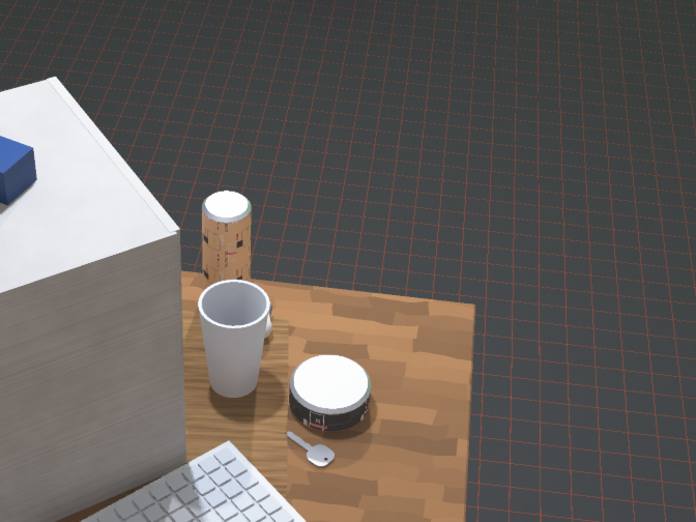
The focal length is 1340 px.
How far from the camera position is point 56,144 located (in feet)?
4.04

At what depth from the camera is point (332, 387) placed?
1.39 m

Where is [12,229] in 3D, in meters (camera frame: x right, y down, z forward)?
(-0.283, -0.027, 1.138)

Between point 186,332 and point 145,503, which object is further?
point 186,332

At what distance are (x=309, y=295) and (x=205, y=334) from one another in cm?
20.9

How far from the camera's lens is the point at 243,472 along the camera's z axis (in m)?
1.33

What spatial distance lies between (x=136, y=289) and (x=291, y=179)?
1.72m

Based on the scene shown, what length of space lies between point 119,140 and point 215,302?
1605 millimetres

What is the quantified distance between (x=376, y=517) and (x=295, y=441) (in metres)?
0.12

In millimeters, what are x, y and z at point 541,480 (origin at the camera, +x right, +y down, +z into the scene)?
(327, 371, 2274)

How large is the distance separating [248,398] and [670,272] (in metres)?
1.50

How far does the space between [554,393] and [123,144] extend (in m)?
1.10

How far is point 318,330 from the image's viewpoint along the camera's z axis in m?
1.50

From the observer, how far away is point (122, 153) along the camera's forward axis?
2895 millimetres

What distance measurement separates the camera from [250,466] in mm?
1332

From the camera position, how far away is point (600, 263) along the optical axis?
271.4cm

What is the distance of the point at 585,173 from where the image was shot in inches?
115.86

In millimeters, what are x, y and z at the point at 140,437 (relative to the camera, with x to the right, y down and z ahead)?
(-198, 168, 1281)

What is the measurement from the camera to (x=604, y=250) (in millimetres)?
2747
